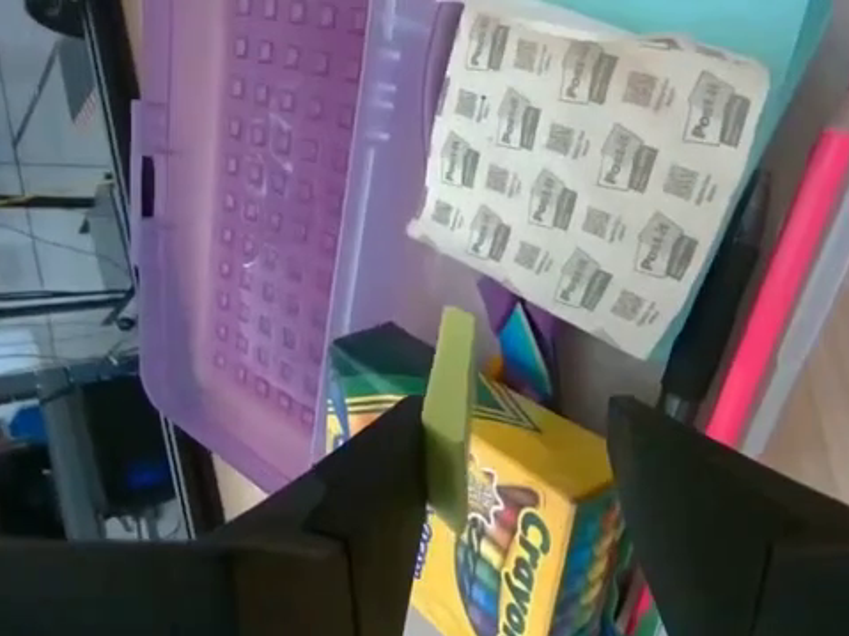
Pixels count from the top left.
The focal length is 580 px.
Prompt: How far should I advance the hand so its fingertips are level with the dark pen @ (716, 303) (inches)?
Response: 1.1 inches in the pointing direction.

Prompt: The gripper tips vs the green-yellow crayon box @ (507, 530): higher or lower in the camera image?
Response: The gripper tips are higher in the camera image.

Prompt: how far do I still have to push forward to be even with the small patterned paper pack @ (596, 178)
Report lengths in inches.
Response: 1.3 inches more.

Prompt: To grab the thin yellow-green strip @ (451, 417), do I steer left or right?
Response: Easy: left.

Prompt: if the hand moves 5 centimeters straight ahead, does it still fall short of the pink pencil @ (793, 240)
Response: no

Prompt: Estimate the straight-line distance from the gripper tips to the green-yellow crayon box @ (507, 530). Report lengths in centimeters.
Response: 4.5 centimeters from the fingertips.

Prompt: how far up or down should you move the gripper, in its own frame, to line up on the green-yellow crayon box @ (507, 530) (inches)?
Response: It's 1.6 inches down.

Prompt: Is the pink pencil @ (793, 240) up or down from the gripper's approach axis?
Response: You'd move up.

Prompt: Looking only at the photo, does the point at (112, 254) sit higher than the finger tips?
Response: Yes.

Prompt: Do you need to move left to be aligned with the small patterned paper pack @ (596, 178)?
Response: no

